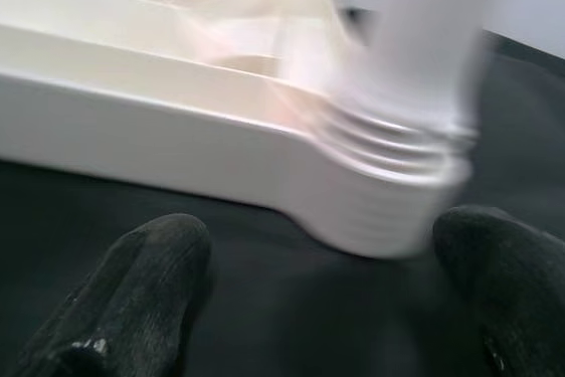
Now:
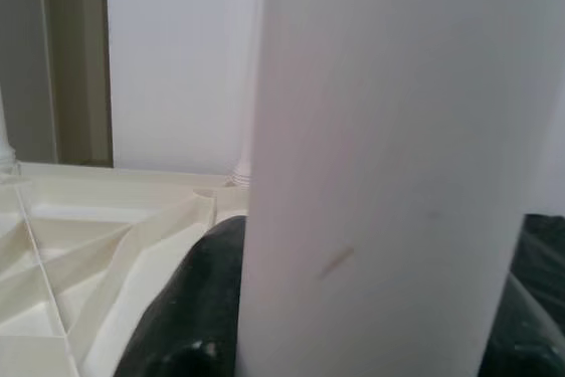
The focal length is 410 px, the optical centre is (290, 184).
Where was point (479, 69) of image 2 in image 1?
out of view
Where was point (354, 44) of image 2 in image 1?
out of view
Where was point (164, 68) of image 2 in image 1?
out of view
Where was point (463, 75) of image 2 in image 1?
out of view
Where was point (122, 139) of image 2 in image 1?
out of view
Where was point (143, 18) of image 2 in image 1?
out of view
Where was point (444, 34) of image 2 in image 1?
out of view
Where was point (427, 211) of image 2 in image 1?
out of view
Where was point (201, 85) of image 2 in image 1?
out of view
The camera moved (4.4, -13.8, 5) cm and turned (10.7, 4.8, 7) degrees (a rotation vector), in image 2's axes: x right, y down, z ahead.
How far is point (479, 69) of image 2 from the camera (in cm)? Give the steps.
In image 1: out of view, so can't triangulate
Depth ≈ 5.2 cm
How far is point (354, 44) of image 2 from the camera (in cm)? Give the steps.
In image 1: out of view, so can't triangulate
Depth ≈ 5.2 cm
